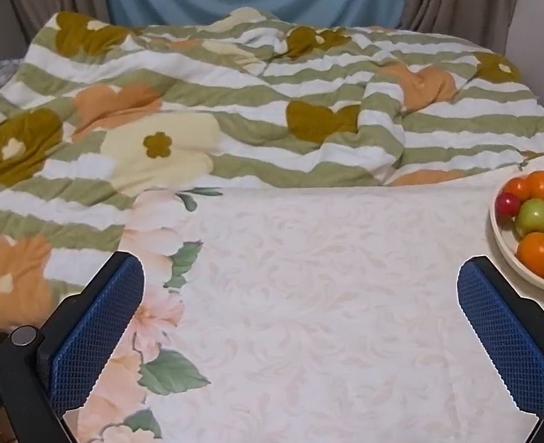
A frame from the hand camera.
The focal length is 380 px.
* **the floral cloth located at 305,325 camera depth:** 37.0 centimetres
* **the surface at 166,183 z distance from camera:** 77.3 centimetres
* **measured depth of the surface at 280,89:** 99.6 centimetres
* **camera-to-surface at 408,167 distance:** 77.0 centimetres
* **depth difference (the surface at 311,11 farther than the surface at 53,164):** 59.9 centimetres
